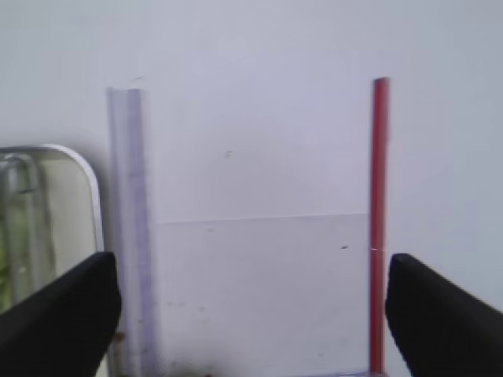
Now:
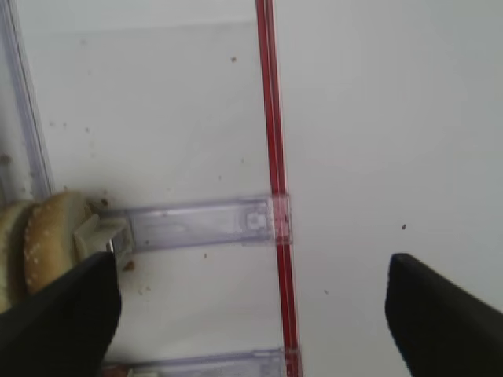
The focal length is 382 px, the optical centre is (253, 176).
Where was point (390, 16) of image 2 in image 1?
[487, 215]
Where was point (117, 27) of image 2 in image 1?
[239, 221]
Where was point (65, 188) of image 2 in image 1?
[174, 366]
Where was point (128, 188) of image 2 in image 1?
[235, 363]
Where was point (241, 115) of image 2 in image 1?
[347, 296]
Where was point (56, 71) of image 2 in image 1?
[180, 258]
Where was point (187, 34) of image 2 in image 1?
[302, 226]
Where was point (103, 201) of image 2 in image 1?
[208, 375]
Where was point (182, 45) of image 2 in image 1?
[297, 236]
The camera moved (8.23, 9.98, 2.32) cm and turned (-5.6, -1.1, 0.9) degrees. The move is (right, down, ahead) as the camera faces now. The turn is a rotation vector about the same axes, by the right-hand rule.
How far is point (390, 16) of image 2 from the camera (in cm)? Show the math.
Match in image 1: (487, 215)
Lens distortion: small
With the camera's turn undone = (487, 215) rotated by (5.6, 1.1, -0.9) degrees = (496, 174)
Parallax in y = 174 - 16 = 158 px
Pixels from centre = 174 - 176 = -2 px
Depth = (focal length × move down - pixels from centre × move ahead) / parallax = (382 × 9.98 - (-2) × 2.32) / 158 = (3812.36 - (-4.64)) / 158 = 3817 / 158 = 24.2 cm
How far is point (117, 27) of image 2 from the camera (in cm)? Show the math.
Match in image 1: (239, 221)
Lens distortion: small
With the camera's turn undone = (239, 221) rotated by (5.6, 1.1, -0.9) degrees = (247, 184)
Parallax in y = 184 - 27 = 157 px
Pixels from centre = 184 - 176 = 8 px
Depth = (focal length × move down - pixels from centre × move ahead) / parallax = (382 × 9.98 - 8 × 2.32) / 157 = (3812.36 - 18.56) / 157 = 3793.8 / 157 = 24.2 cm
